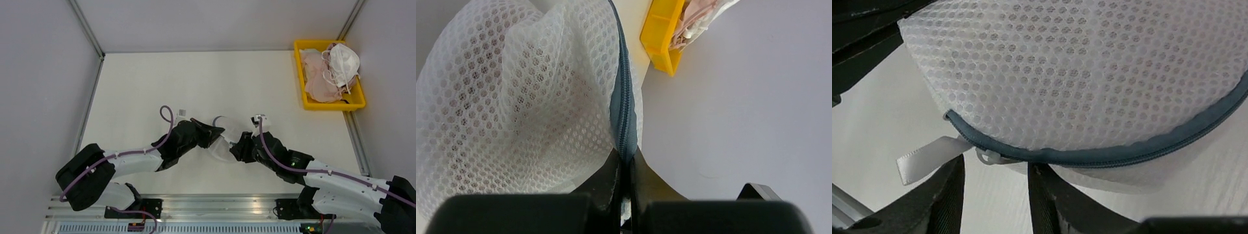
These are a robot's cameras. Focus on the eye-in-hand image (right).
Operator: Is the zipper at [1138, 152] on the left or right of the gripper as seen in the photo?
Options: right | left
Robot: right
